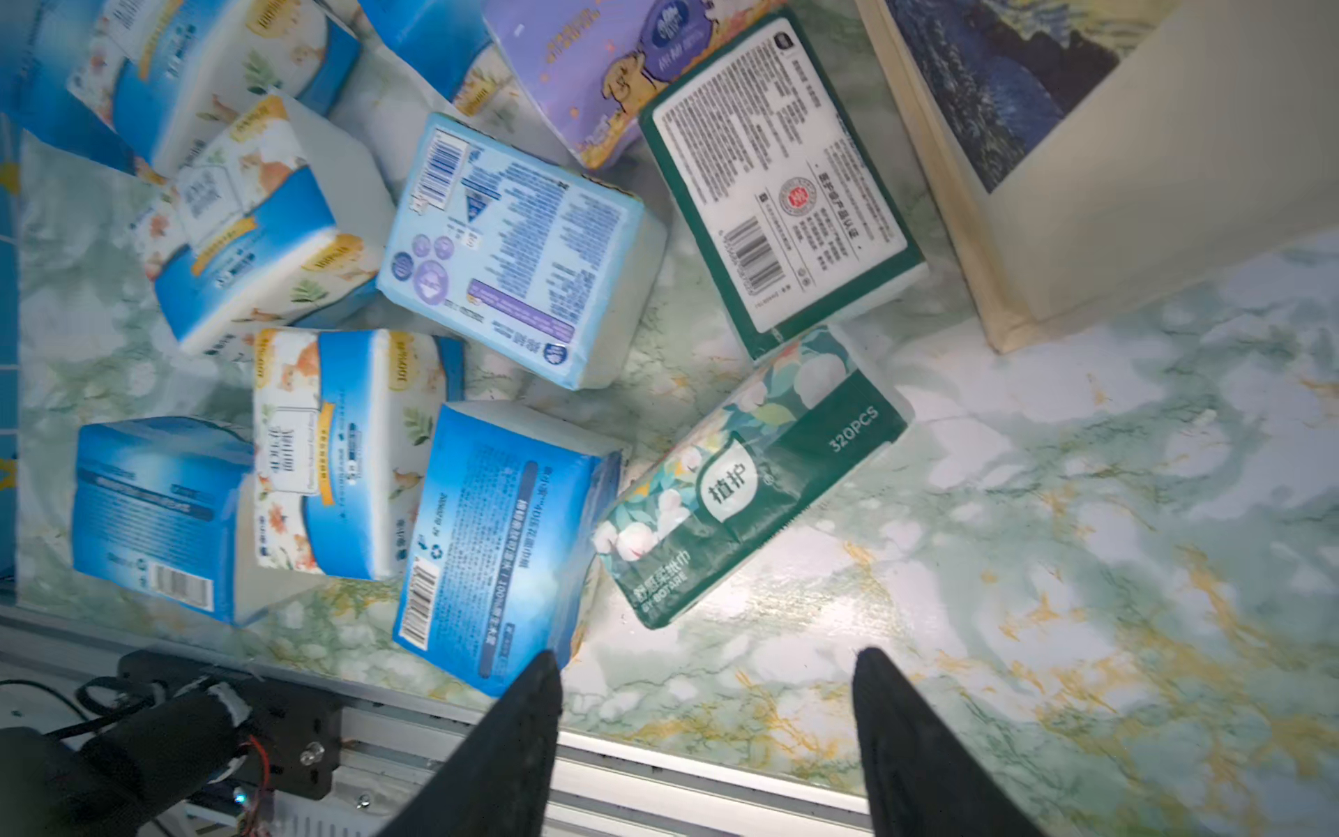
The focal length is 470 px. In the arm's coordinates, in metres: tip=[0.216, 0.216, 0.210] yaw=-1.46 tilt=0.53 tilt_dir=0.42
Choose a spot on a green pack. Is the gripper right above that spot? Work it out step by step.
Green pack: pixel (802, 423)
Going straight down, the gripper lands at: (741, 547)
Gap right in the picture ~ 0.025 m
Gap up in the picture ~ 0.050 m
Picture right, in the arm's axes = (cos(yaw), sin(yaw)) = (cos(-1.46), sin(-1.46)) = (0.111, -0.994)
Picture up, in the arm's axes = (-sin(yaw), cos(yaw)) = (0.994, 0.111)
Move = gap right * picture right + gap up * picture up = 0.025 * (0.111, -0.994) + 0.050 * (0.994, 0.111) = (0.052, -0.019) m
Target = tip + move = (0.216, 0.216) + (0.052, -0.019) = (0.268, 0.197) m
Length of the move = sqrt(0.052**2 + (-0.019)**2) = 0.055 m
Lined up (within 0.02 m)? 0.055 >= 0.02, so no
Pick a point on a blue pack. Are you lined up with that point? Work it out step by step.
Blue pack: pixel (160, 527)
Going straight down, the gripper lands at: (741, 547)
Gap right in the picture ~ -0.344 m
Gap up in the picture ~ -0.009 m, ignoring height (the point only appears above the landing spot because of the viewpoint)
Picture right, in the arm's axes = (cos(yaw), sin(yaw)) = (cos(-1.46), sin(-1.46)) = (0.111, -0.994)
Picture up, in the arm's axes = (-sin(yaw), cos(yaw)) = (0.994, 0.111)
Move = gap right * picture right + gap up * picture up = -0.344 * (0.111, -0.994) + (-0.009) * (0.994, 0.111) = (-0.047, 0.341) m
Target = tip + move = (0.216, 0.216) + (-0.047, 0.341) = (0.169, 0.557) m
Length of the move = sqrt((-0.047)**2 + 0.341**2) = 0.344 m
Lined up (within 0.02 m)? 0.344 >= 0.02, so no
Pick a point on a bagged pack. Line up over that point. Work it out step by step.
Bagged pack: pixel (351, 390)
Going straight down, the gripper lands at: (741, 547)
Gap right in the picture ~ -0.218 m
Gap up in the picture ~ 0.066 m
Picture right, in the arm's axes = (cos(yaw), sin(yaw)) = (cos(-1.46), sin(-1.46)) = (0.111, -0.994)
Picture up, in the arm's axes = (-sin(yaw), cos(yaw)) = (0.994, 0.111)
Move = gap right * picture right + gap up * picture up = -0.218 * (0.111, -0.994) + 0.066 * (0.994, 0.111) = (0.041, 0.224) m
Target = tip + move = (0.216, 0.216) + (0.041, 0.224) = (0.257, 0.440) m
Length of the move = sqrt(0.041**2 + 0.224**2) = 0.228 m
Lined up before moving (within 0.02 m)? 0.228 >= 0.02, so no
